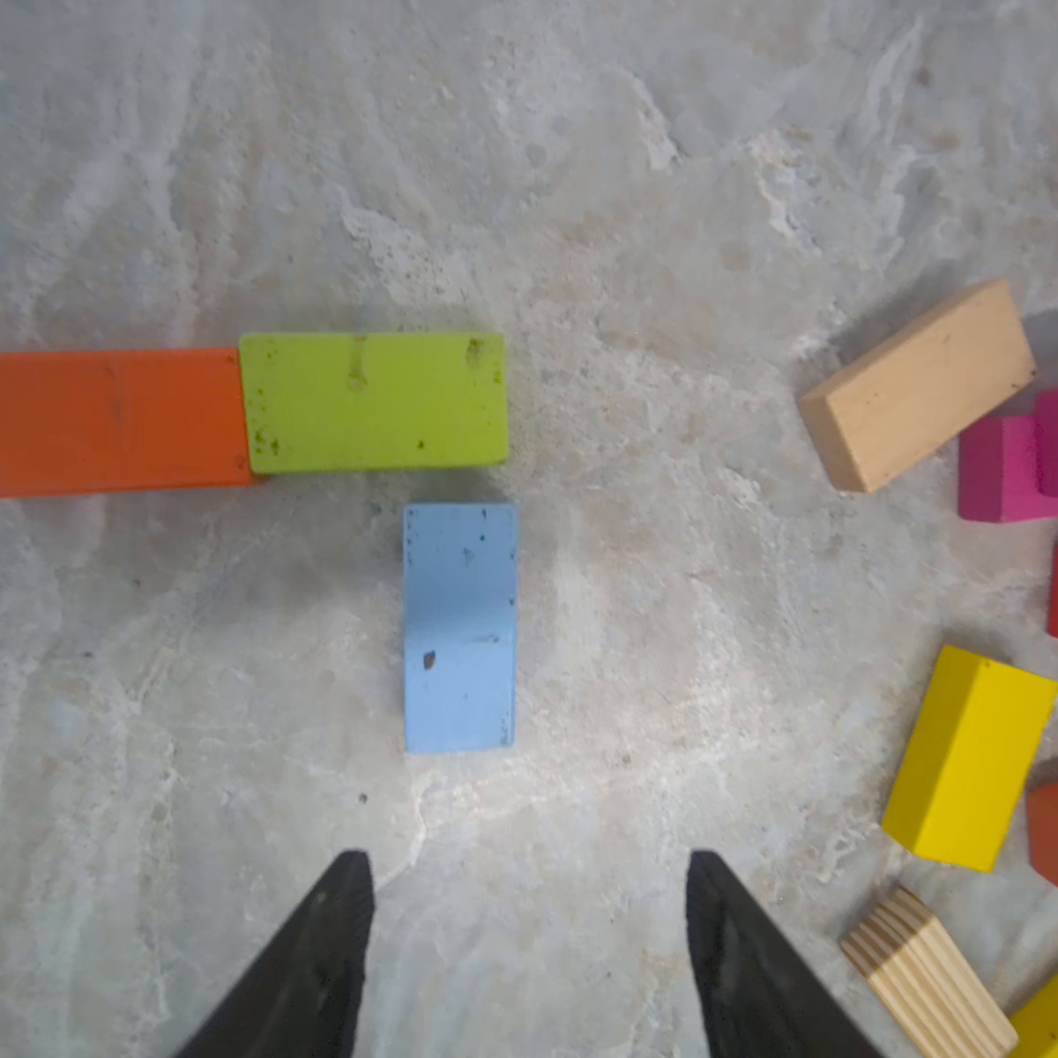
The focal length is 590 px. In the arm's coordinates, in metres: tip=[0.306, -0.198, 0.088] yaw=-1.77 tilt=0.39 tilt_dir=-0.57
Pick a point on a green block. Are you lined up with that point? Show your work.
Green block: at (373, 403)
Going straight down, the gripper lands at: (497, 720)
Gap right in the image ≈ -0.029 m
Gap up in the image ≈ 0.076 m
Image right, in the arm's axes = (cos(yaw), sin(yaw)) = (cos(-1.77), sin(-1.77)) = (-0.198, -0.980)
Image up, in the arm's axes = (-sin(yaw), cos(yaw)) = (0.980, -0.198)
Move = gap right × image right + gap up × image up = -0.029 × (-0.198, -0.980) + 0.076 × (0.980, -0.198) = (0.080, 0.013) m
Goal = tip + move = (0.306, -0.198) + (0.080, 0.013) = (0.386, -0.185) m
Distance to move = √(0.080² + 0.013²) = 0.081 m
Lined up (within 0.02 m)? 0.081 ≥ 0.02, so no
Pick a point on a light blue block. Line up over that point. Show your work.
Light blue block: at (461, 628)
Going straight down, the gripper lands at: (497, 720)
Gap right in the image ≈ -0.009 m
Gap up in the image ≈ 0.024 m
Image right, in the arm's axes = (cos(yaw), sin(yaw)) = (cos(-1.77), sin(-1.77)) = (-0.198, -0.980)
Image up, in the arm's axes = (-sin(yaw), cos(yaw)) = (0.980, -0.198)
Move = gap right × image right + gap up × image up = -0.009 × (-0.198, -0.980) + 0.024 × (0.980, -0.198) = (0.025, 0.004) m
Goal = tip + move = (0.306, -0.198) + (0.025, 0.004) = (0.331, -0.194) m
Distance to move = √(0.025² + 0.004²) = 0.025 m
Lined up before the move (within 0.02 m)? 0.025 ≥ 0.02, so no
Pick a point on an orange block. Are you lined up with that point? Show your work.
Orange block: at (95, 420)
Going straight down, the gripper lands at: (497, 720)
Gap right in the image ≈ -0.089 m
Gap up in the image ≈ 0.072 m
Image right, in the arm's axes = (cos(yaw), sin(yaw)) = (cos(-1.77), sin(-1.77)) = (-0.198, -0.980)
Image up, in the arm's axes = (-sin(yaw), cos(yaw)) = (0.980, -0.198)
Move = gap right × image right + gap up × image up = -0.089 × (-0.198, -0.980) + 0.072 × (0.980, -0.198) = (0.088, 0.073) m
Goal = tip + move = (0.306, -0.198) + (0.088, 0.073) = (0.394, -0.125) m
Distance to move = √(0.088² + 0.073²) = 0.114 m
Lined up (within 0.02 m)? 0.114 ≥ 0.02, so no
